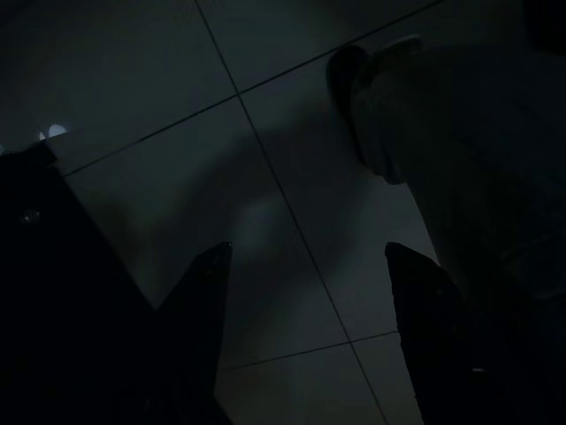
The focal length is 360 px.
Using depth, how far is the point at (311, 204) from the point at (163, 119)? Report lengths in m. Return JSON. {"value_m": 0.290}
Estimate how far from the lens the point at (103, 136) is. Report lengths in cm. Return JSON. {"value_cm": 61.2}
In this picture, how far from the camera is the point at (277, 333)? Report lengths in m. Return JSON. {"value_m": 0.761}
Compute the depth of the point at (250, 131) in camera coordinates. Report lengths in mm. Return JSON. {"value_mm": 574}
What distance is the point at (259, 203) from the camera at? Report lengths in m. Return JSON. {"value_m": 0.622}
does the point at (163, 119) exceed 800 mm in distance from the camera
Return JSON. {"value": false}
